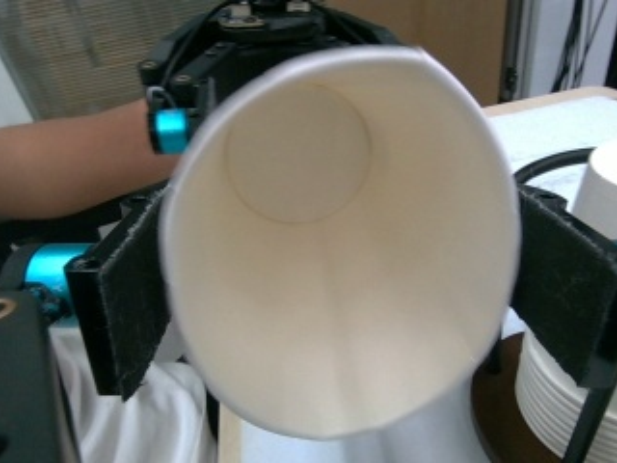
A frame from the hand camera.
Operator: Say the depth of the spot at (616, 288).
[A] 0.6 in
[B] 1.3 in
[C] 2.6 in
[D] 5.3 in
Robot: C
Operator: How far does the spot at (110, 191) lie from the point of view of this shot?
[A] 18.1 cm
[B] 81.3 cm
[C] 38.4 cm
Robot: C
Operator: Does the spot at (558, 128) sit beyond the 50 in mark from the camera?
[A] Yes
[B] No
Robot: B
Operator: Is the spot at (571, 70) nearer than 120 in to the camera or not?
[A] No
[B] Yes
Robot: B
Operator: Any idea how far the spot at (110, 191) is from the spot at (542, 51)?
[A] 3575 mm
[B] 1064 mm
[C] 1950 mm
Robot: C
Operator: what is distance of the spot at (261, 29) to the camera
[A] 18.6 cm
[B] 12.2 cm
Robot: A
